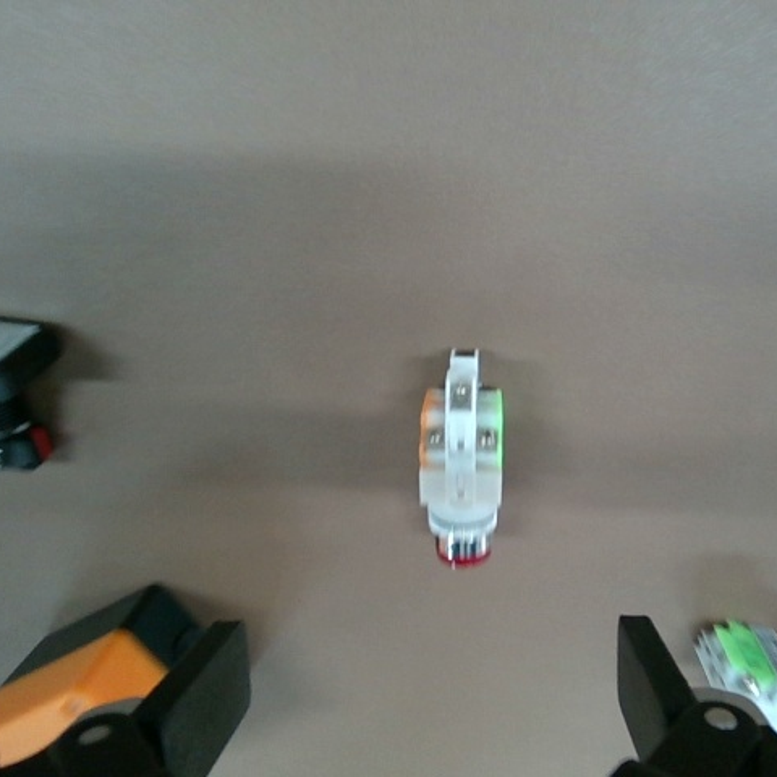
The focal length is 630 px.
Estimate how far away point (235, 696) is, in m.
0.143
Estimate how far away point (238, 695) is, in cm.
14.5
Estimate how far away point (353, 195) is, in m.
0.221
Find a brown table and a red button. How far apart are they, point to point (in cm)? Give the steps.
Brown table: at (682, 243), depth ~ 22.6 cm
Red button: at (463, 462), depth ~ 22.3 cm
Difference in the image plane ~ 11.1 cm
Depth difference = 22.6 - 22.3 = 0.3 cm
Total distance = sqrt(difference in the image plane**2 + depth difference**2) = sqrt(11.1**2 + 0.3**2) = 11.1 cm
